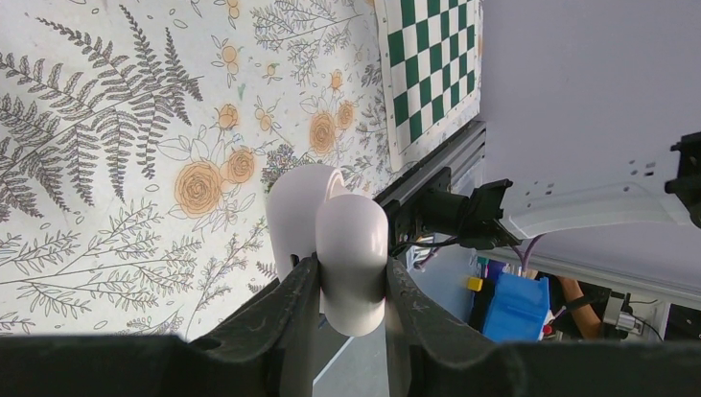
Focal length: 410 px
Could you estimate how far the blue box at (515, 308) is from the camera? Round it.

Along the camera's viewing axis, the blue box at (515, 308) is 93 centimetres out.

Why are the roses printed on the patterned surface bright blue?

They aren't blue; the printed roses are orange-tan.

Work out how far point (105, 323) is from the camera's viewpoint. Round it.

The distance from the camera to point (105, 323) is 25 centimetres.

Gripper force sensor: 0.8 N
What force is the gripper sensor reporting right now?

0.8 N

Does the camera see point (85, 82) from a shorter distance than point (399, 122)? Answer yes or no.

Yes

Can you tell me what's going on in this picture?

A gripper with dark fingers is at a smooth white rounded object over a surface patterned with ferns and flowers, with a checkered board and some robot equipment nearby.

